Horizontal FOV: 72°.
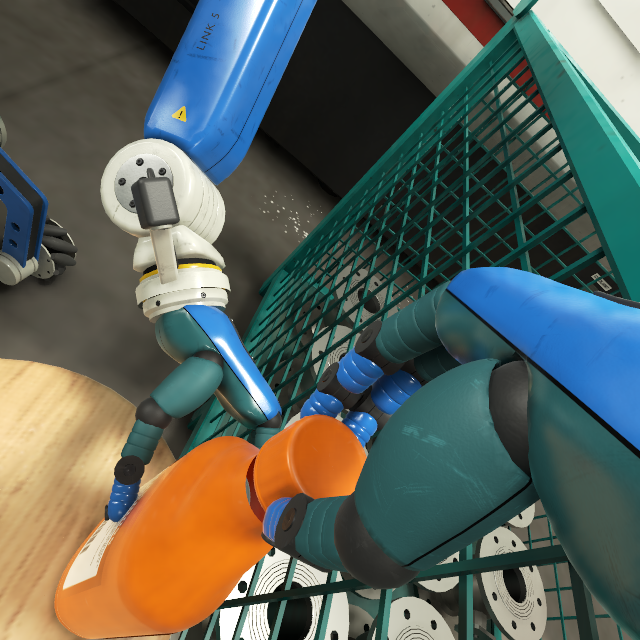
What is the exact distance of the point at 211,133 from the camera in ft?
0.995

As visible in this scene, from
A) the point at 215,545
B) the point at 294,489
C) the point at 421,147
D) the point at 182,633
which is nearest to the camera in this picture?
the point at 294,489

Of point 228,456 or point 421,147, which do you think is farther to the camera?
point 421,147

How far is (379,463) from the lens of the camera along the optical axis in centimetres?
9.3

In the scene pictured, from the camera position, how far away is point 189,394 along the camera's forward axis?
27.5 cm

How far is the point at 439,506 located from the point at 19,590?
1.129ft

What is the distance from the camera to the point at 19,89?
1068mm

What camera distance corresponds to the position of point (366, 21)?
1.241 m

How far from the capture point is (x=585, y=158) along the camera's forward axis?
0.973ft

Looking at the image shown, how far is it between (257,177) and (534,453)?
1517 mm

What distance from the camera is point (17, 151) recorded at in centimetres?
98.0

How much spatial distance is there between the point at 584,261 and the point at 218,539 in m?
0.241

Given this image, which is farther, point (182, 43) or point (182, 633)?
point (182, 633)

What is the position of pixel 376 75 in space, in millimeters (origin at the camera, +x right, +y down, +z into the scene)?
(172, -745, 1340)

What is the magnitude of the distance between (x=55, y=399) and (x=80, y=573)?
6.17 inches

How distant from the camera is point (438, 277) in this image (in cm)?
175.6

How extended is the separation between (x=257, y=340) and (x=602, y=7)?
1018 mm

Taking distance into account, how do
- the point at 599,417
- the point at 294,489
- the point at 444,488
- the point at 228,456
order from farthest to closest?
the point at 228,456 > the point at 294,489 > the point at 444,488 > the point at 599,417

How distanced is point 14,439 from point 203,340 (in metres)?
0.181

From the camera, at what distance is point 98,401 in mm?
385

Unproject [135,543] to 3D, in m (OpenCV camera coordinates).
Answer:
(-0.085, 0.103, 0.203)

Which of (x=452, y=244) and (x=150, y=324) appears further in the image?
(x=452, y=244)

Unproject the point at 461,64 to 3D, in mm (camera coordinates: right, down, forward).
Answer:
(355, -640, 1101)
